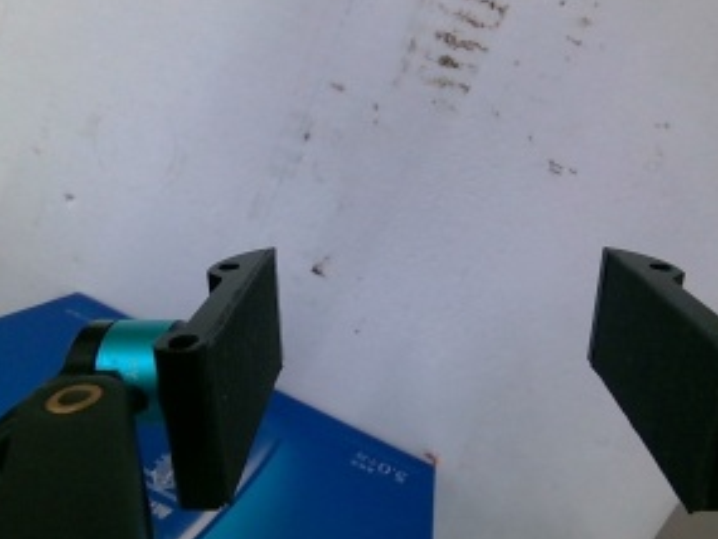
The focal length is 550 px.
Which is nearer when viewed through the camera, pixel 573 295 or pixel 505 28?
pixel 505 28

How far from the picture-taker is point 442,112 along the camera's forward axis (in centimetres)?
29.4

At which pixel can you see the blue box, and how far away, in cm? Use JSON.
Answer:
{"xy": [298, 492], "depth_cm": 25.7}

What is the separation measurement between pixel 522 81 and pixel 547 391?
176mm

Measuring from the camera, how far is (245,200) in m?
0.319

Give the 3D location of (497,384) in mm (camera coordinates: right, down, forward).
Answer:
(82, 68, 319)

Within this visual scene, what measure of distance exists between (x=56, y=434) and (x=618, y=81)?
0.299m

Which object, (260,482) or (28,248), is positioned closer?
(260,482)

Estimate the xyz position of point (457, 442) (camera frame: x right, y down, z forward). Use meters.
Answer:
(0.060, 0.105, 0.330)

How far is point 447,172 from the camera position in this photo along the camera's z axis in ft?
0.984

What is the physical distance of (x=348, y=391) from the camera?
0.333m

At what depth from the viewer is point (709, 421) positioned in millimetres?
71

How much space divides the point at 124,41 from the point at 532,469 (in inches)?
13.53

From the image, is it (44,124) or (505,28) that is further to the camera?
(44,124)

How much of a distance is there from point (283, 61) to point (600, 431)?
280 millimetres

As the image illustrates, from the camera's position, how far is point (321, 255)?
1.047 feet

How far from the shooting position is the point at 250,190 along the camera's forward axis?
1.043 feet

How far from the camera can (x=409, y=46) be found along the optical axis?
291 millimetres
